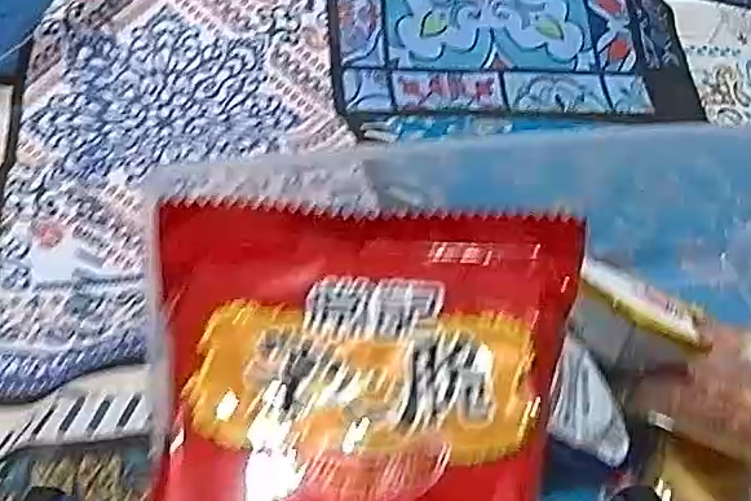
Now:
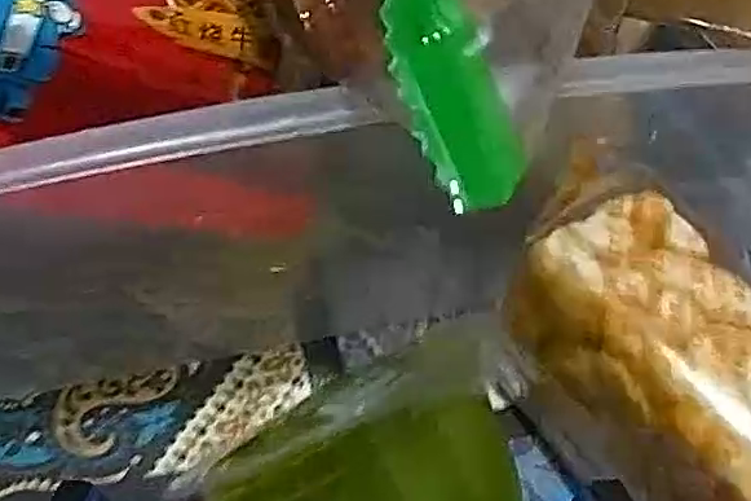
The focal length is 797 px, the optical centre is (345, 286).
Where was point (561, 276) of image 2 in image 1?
out of view
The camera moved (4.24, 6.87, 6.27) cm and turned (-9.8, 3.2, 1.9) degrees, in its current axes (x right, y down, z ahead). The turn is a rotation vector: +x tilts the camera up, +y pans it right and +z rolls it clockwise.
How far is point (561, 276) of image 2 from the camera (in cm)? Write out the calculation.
In image 1: out of view, so can't triangulate
Depth ~ 12.3 cm
